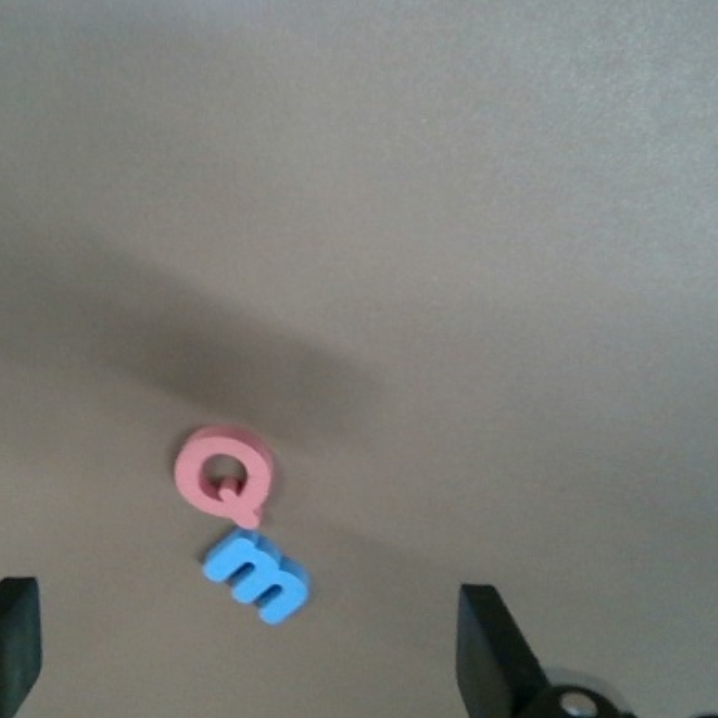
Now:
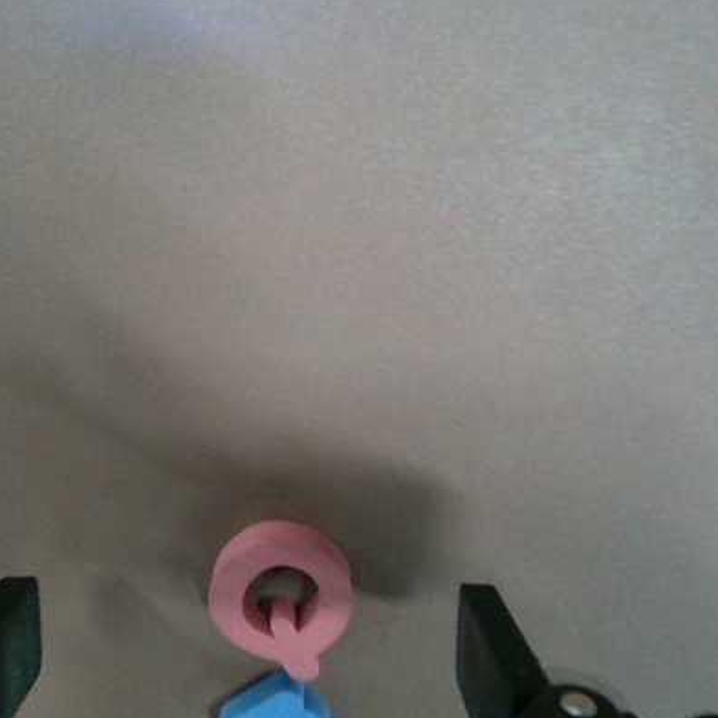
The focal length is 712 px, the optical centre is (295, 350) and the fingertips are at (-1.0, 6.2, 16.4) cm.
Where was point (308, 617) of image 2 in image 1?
[243, 485]
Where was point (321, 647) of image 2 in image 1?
[256, 505]
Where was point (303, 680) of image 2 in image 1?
[251, 529]
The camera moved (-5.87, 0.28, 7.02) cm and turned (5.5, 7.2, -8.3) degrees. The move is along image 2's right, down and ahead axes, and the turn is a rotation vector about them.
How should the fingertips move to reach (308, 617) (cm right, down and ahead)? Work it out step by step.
Same point in image 1: (243, 485)
Lens distortion: small
Corrected for the turn = (243, 485) rotated by (-5.5, -7.2, 8.3) degrees = (125, 544)
Shift in x = 125 - 308 = -183 px
Pixels from centre = 125 - 295 = -170 px
Depth = (focal length * move right - pixels from centre * move ahead) / shift = (712 * (-5.87) - (-170) * 7.02) / (-183) = (-4179.44 - (-1193.4)) / (-183) = -2986.04 / (-183) = 16.3 cm
Right of the camera = (x - centre x) * depth / focal length = (308 - 295) * 16.3 / 712 = 0.3 cm
Down from the camera = (y - centre y) * depth / focal length = (617 - 350) * 16.3 / 712 = 6.1 cm
Offset = (right, down, depth) - fingertips = (0.3, 6.1, 16.3) - (-1.0, 6.2, 16.4) = (1.3, -0.1, -0.1) cm
If I closed now, would that point be between the fingertips? yes
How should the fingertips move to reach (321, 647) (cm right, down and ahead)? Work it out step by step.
Same point in image 1: (256, 505)
Lens distortion: small
Corrected for the turn = (256, 505) rotated by (-5.5, -7.2, 8.3) degrees = (135, 567)
Shift in x = 135 - 321 = -186 px
Pixels from centre = 135 - 295 = -160 px
Depth = (focal length * move right - pixels from centre * move ahead) / shift = (712 * (-5.87) - (-160) * 7.02) / (-186) = (-4179.44 - (-1123.2)) / (-186) = -3056.24 / (-186) = 16.4 cm
Right of the camera = (x - centre x) * depth / focal length = (321 - 295) * 16.4 / 712 = 0.6 cm
Down from the camera = (y - centre y) * depth / focal length = (647 - 350) * 16.4 / 712 = 6.8 cm
Offset = (right, down, depth) - fingertips = (0.6, 6.8, 16.4) - (-1.0, 6.2, 16.4) = (1.6, 0.6, 0.0) cm
If I closed now, would that point be between the fingertips? yes
